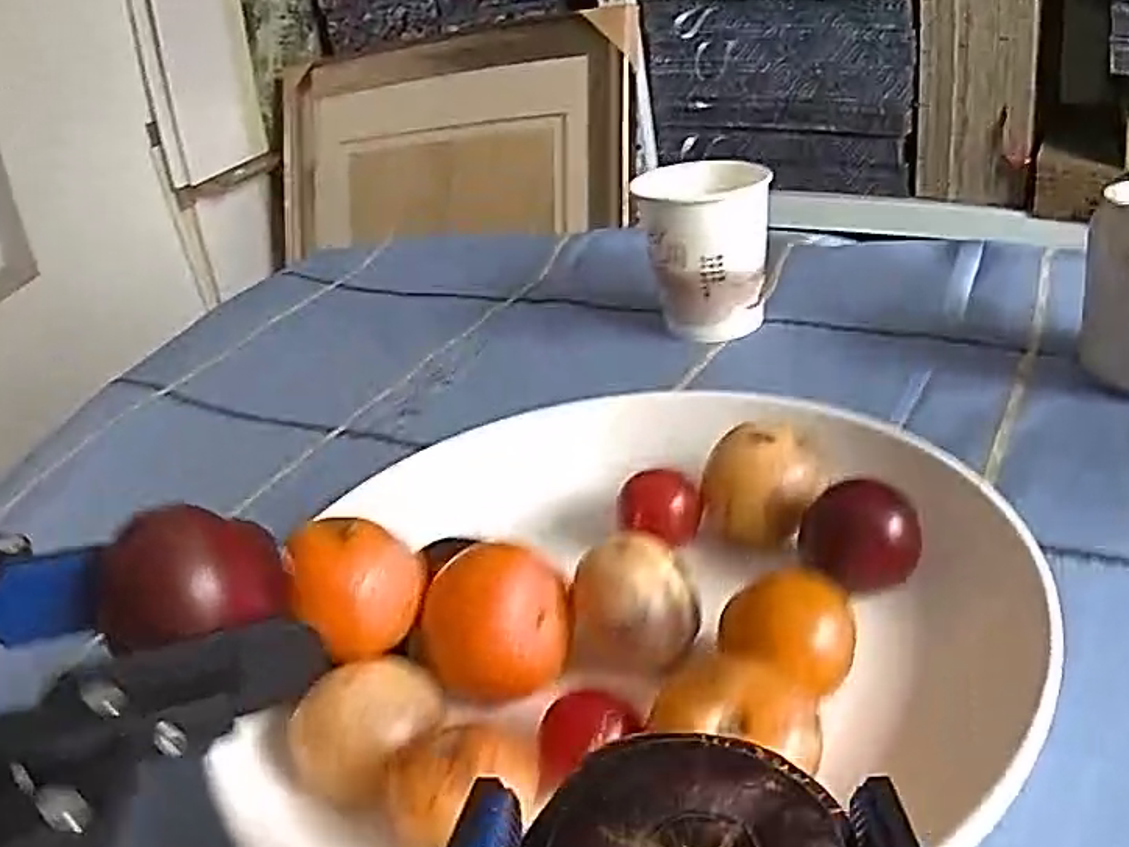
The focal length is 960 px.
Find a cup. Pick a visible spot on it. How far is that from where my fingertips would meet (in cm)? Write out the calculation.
Where the fingertips would meet: pixel (696, 826), depth ~ 12.9 cm
Cup: pixel (708, 244), depth ~ 46.2 cm
Forward = object depth - fingertip depth = 46.2 - 12.9 = 33.3 cm
Right of the fingertips ~ 0.9 cm
Down from the fingertips ~ -19.5 cm
Distance = sqrt(forward**2 + right**2 + down**2) = sqrt(33.3**2 + 0.9**2 + (-19.5)**2) = 38.6 cm
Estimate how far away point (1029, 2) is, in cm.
104.9
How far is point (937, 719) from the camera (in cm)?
26.5
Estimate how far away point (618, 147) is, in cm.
125.3
